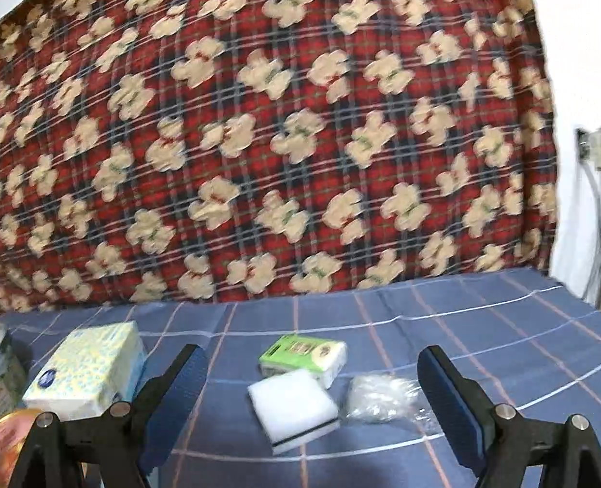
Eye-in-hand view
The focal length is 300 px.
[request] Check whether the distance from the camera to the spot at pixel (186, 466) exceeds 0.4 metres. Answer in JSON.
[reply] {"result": false}
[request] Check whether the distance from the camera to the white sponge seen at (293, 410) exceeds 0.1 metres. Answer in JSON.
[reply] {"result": true}
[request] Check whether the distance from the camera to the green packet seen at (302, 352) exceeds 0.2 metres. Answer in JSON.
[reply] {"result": true}
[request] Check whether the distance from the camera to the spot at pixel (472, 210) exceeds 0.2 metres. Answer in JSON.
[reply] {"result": true}
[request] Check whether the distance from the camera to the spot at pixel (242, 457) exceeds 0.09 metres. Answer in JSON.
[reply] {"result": true}
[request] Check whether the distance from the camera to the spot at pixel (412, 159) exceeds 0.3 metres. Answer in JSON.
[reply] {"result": true}
